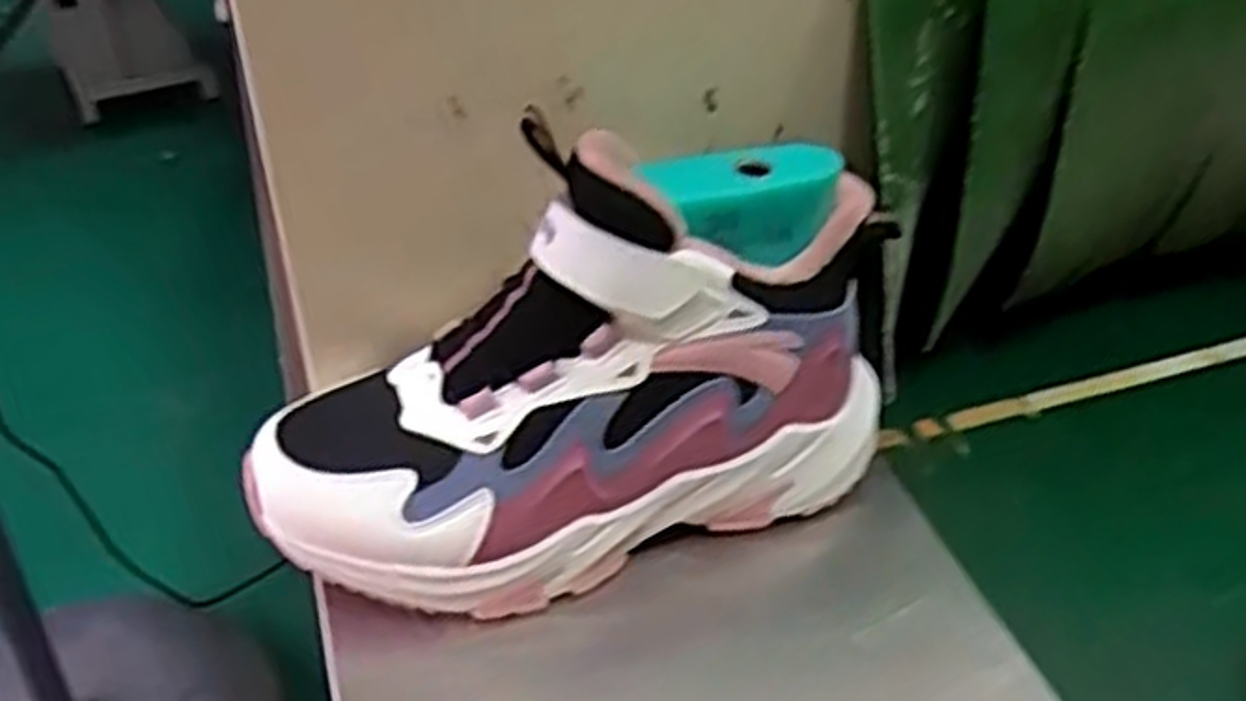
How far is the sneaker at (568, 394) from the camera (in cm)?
44.5
